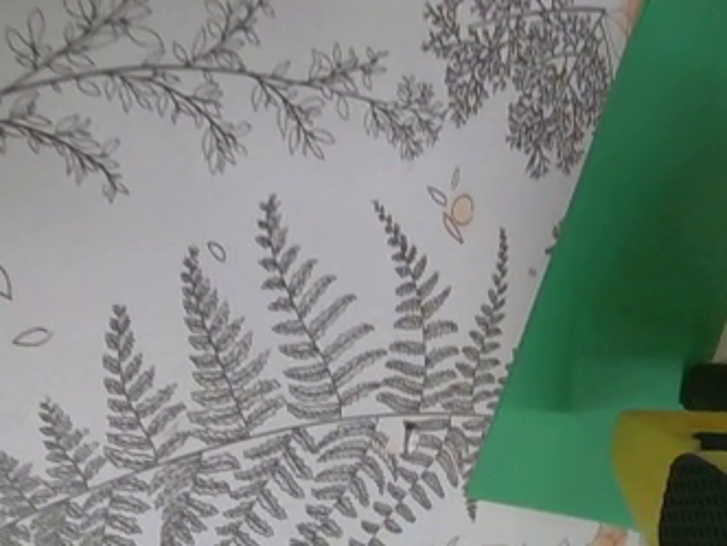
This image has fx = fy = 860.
Question: How far do I need to slide sideways to line up with the paper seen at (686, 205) in cm? Answer in JSON. Use signs: + is left.
Answer: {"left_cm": -13.1}

Question: How far forward, along the gripper's axis, is the paper from the tips of the jaws in cm? Answer in JSON.
Answer: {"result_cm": 15.9}

